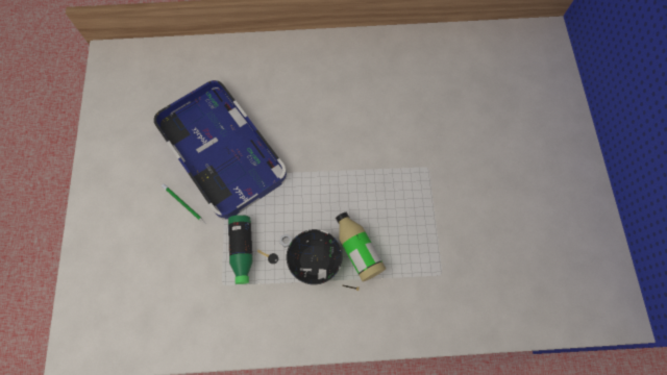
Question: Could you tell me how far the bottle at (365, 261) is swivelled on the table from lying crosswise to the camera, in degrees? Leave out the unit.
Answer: 62

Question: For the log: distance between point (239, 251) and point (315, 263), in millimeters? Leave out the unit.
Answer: 168

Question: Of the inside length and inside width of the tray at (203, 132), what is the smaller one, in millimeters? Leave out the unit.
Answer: 179

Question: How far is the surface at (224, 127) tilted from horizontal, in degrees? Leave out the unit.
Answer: 0

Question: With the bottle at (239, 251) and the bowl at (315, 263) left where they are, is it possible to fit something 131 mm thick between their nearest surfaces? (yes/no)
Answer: No.

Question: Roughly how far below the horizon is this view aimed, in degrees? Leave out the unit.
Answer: 70

